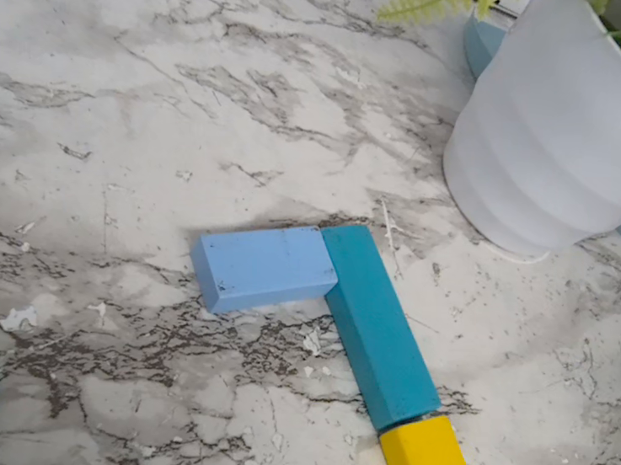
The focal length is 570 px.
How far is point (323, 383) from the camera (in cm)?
25.1
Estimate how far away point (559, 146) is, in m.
0.27
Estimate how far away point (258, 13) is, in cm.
33.9
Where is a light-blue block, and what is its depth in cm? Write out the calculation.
Location: (257, 268)
Endpoints: (196, 277), (327, 255)
Size in pixels = √((327 - 196)² + (277 - 255)²) = 133 px
Real size ≈ 6.1 cm
Depth = focal length × real size / size in pixels = 570 × 6.1 / 133 = 26.1 cm
